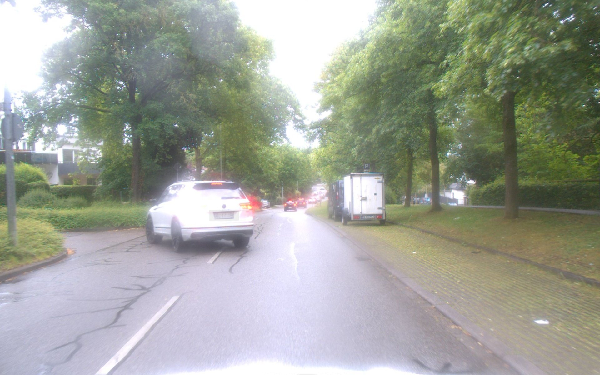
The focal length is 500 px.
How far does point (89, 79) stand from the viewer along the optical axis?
2537 cm

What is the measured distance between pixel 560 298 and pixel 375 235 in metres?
8.97

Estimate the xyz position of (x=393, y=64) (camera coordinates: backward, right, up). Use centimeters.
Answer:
(-1342, 237, 304)

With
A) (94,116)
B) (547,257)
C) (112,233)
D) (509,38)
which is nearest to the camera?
(509,38)

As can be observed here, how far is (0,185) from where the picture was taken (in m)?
25.2

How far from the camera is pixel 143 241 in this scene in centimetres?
1525

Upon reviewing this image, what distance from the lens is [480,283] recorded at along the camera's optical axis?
25.3 ft

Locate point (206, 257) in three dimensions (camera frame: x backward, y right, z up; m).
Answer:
(-11.18, -2.17, -1.54)

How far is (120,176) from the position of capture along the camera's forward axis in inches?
1169

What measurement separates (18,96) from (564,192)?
25648mm

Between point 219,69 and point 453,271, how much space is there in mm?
18828

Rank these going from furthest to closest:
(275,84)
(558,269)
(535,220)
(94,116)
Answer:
(275,84), (94,116), (535,220), (558,269)

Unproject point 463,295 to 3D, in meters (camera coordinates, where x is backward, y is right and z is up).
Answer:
(-7.05, 2.22, -1.47)

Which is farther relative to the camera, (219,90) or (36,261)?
(219,90)

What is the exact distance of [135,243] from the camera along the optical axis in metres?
15.0

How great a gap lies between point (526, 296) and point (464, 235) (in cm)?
703

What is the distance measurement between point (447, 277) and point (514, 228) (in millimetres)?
5567

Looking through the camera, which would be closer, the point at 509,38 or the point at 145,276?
the point at 509,38

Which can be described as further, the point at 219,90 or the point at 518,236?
the point at 219,90

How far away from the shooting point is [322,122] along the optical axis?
44409 millimetres

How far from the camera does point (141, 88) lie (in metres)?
31.9

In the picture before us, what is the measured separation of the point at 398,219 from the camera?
21456 millimetres

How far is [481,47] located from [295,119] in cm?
2854
